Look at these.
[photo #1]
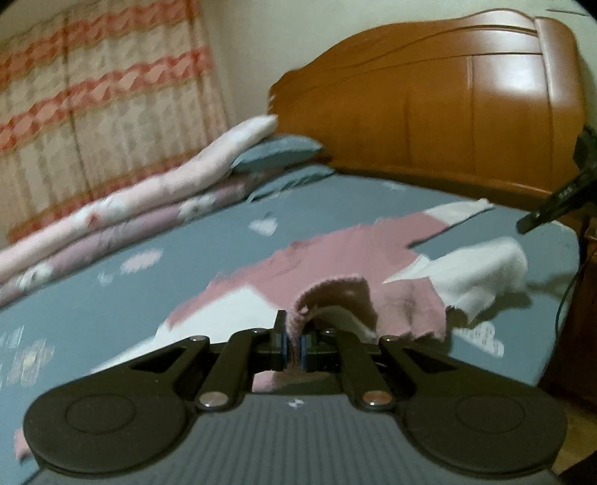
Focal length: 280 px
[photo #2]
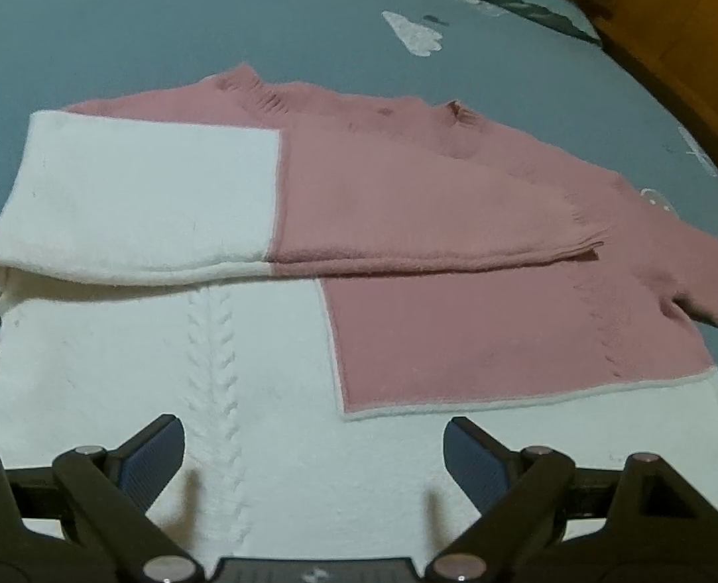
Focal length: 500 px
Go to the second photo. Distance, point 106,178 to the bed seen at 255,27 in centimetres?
The bed seen at 255,27 lies at a distance from point 106,178 of about 29 cm.
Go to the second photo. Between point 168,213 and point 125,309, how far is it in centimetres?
The direct distance between point 125,309 and point 168,213 works out to 6 cm.
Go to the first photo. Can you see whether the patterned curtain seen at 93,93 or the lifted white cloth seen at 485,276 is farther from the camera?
Of the patterned curtain seen at 93,93 and the lifted white cloth seen at 485,276, the one farther from the camera is the patterned curtain.
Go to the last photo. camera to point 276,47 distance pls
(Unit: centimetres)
The camera is separated from point 276,47 by 42 cm.
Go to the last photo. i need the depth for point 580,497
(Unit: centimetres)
Point 580,497 lies at roughly 9 cm from the camera.
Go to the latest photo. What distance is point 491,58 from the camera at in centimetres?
The photo places point 491,58 at a depth of 56 cm.
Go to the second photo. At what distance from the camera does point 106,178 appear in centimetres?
Looking through the camera, point 106,178 is about 24 cm away.
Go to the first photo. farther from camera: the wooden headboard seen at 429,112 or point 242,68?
Checking the wooden headboard seen at 429,112 against point 242,68, the farther from the camera turns out to be point 242,68.
